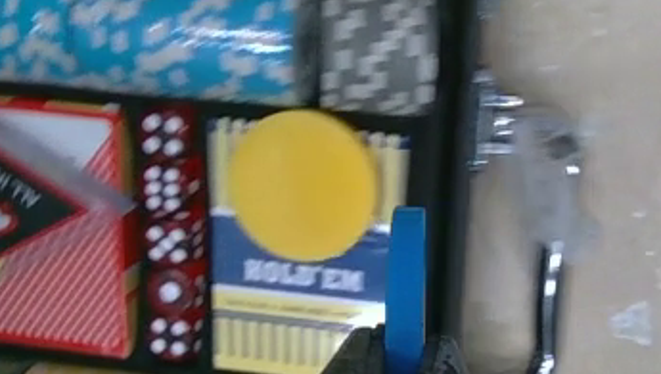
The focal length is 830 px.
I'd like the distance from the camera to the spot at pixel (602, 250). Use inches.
About 11.1 inches from the camera.
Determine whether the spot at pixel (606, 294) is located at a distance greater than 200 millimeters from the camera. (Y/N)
Y
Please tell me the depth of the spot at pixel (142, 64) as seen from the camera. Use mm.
259 millimeters, roughly.
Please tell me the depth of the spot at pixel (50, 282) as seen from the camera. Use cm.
The camera is 30.9 centimeters from the spot at pixel (50, 282).
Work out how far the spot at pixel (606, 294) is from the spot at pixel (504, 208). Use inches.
Roughly 1.9 inches in a straight line.
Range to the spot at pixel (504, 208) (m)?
0.285 meters from the camera.
